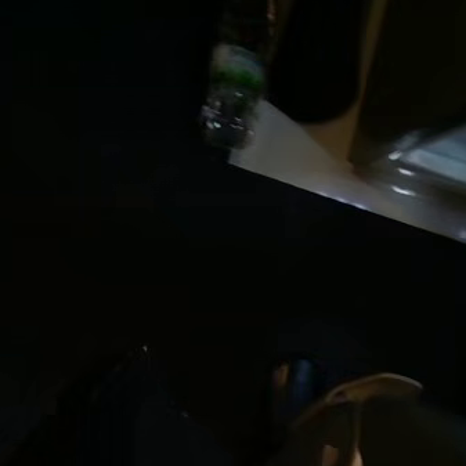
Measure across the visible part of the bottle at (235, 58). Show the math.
Real size ≈ 4.8 cm
Opposite edges: (213, 54), (264, 64)
Apparent size = √((264 - 213)² + (64 - 54)²) = 52 px
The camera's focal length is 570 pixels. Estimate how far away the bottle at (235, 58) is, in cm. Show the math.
Depth = focal length × real size / apparent size = 570 × 4.8 / 52 = 52.6 cm
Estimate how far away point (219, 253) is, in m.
0.595
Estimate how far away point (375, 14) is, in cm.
56.9
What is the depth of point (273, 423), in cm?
61.9
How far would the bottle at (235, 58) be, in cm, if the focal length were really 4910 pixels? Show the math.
Depth = focal length × real size / apparent size = 4910 × 4.8 / 52 = 453.2 cm
